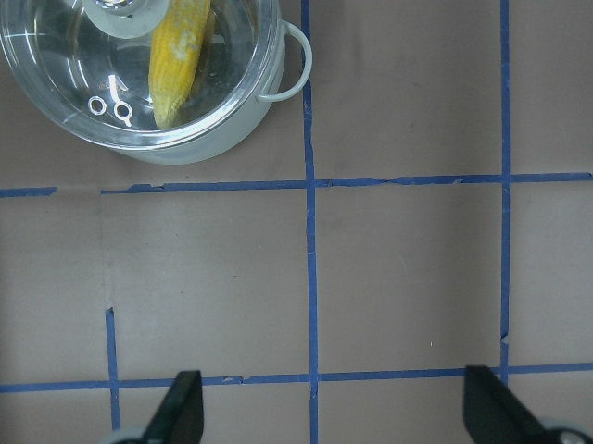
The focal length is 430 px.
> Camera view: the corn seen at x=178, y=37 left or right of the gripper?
Left.
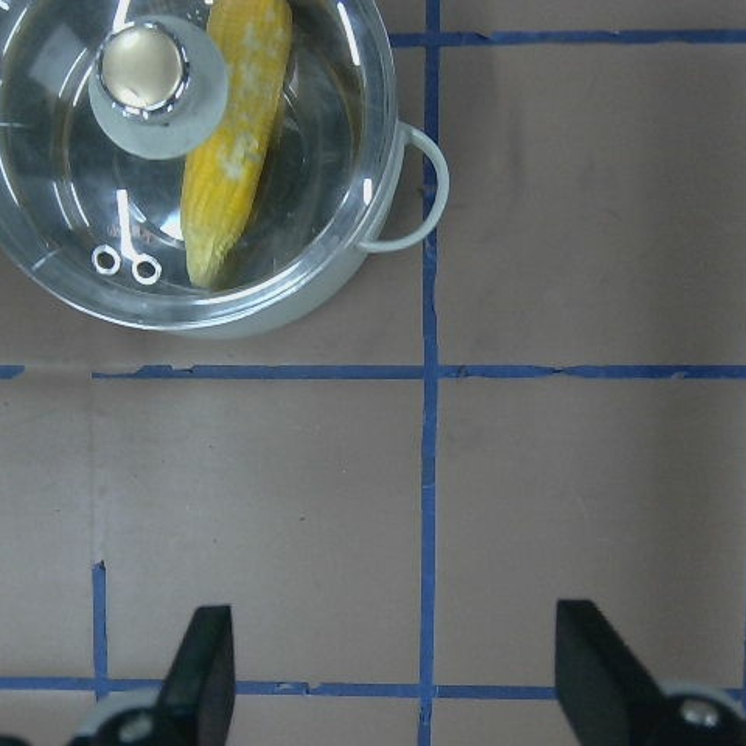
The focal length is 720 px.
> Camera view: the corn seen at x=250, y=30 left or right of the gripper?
Left.
